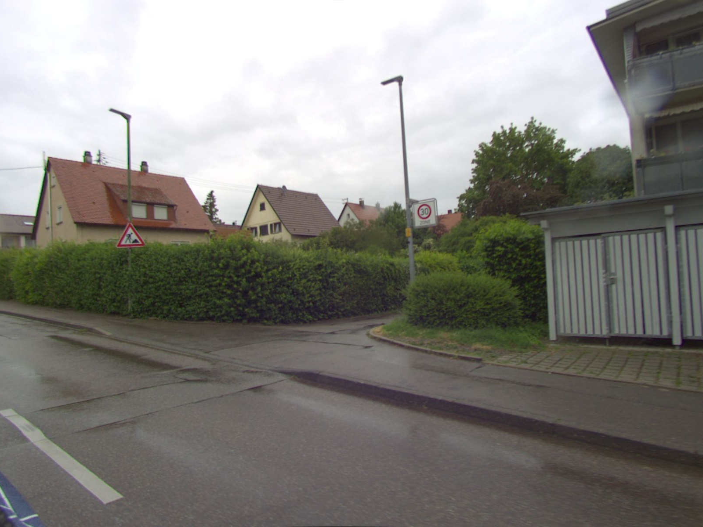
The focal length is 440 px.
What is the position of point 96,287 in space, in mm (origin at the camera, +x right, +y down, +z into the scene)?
(-8374, 766, 14162)

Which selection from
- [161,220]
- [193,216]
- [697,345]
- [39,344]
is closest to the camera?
[697,345]

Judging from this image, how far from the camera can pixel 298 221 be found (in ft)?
152

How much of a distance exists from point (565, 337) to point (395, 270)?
1078 cm

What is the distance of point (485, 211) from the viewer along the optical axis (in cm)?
3276

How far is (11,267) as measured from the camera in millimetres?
21831

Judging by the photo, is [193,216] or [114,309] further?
[193,216]

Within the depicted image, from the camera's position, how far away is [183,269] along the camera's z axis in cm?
1250

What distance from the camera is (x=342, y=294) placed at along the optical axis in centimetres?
1576

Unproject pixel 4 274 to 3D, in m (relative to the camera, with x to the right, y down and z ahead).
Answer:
(-18.09, 0.54, 22.39)

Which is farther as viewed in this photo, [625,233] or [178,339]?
[178,339]

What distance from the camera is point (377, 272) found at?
17442 millimetres

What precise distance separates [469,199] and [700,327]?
3092 centimetres

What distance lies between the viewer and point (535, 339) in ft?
25.8

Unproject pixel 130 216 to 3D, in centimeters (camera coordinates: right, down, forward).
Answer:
(-1609, -334, 3146)

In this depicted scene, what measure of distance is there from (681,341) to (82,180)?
118ft

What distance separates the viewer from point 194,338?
1254cm

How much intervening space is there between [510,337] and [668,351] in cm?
222

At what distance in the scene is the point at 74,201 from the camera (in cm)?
2964

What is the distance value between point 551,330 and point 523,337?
1.35 meters

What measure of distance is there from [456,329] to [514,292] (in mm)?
1442

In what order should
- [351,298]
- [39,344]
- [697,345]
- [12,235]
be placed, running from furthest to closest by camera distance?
[12,235], [351,298], [39,344], [697,345]

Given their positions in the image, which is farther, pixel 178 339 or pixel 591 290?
pixel 178 339
